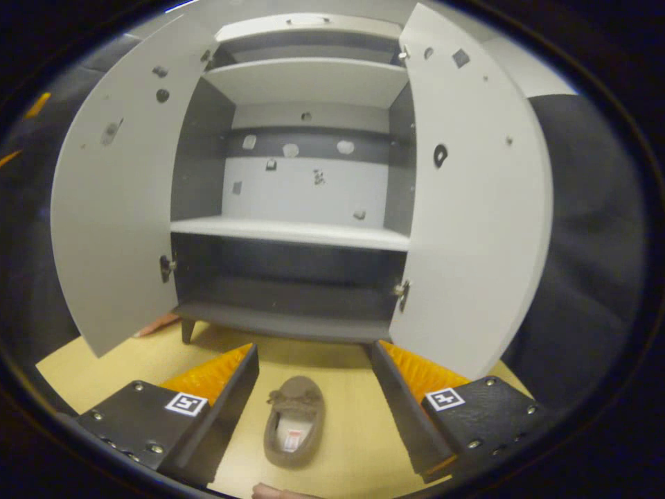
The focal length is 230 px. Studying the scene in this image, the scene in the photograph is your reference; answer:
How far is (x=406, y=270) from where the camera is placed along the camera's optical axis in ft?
1.235

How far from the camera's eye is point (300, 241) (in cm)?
35.2

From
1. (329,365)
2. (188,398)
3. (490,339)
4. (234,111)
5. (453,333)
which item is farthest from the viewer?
(234,111)

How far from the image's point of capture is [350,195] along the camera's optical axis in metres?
0.637

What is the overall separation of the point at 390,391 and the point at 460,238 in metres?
0.197

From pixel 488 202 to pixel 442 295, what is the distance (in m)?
0.137

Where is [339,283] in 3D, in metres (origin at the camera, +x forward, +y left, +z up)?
(0.608, -0.021, -0.108)

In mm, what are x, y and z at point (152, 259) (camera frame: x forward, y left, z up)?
(305, 326, -19)

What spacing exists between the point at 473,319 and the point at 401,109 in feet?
1.752

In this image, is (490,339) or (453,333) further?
(453,333)

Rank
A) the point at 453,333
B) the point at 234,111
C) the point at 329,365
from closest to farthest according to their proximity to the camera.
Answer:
the point at 453,333
the point at 329,365
the point at 234,111

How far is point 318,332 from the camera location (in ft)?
1.193

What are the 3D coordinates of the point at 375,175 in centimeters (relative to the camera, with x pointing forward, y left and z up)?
(62.4, -13.3, 25.0)

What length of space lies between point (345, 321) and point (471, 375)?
0.282 m

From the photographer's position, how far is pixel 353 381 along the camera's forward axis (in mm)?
372

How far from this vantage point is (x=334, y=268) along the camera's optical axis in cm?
63.9

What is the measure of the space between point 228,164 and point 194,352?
23.89 inches

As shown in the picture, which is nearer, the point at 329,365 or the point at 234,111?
the point at 329,365

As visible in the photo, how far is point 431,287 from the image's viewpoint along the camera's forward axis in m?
0.279

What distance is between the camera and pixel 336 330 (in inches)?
14.73

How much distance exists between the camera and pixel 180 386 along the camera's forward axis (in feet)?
0.226

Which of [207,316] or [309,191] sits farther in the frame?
[309,191]

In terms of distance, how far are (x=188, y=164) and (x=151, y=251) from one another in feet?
0.783
